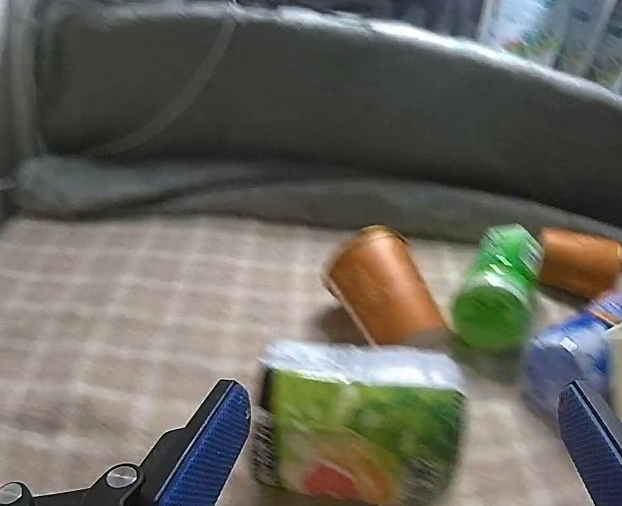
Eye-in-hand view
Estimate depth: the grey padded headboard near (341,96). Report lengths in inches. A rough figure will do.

16 in or so.

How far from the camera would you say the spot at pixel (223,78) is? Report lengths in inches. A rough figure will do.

It's roughly 16 in from the lens.

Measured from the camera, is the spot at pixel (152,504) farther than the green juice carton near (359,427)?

No

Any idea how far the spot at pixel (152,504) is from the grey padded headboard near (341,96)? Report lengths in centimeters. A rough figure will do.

The distance is about 41 cm.

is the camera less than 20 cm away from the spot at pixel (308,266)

No

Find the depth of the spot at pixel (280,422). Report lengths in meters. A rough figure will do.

Approximately 0.18 m.

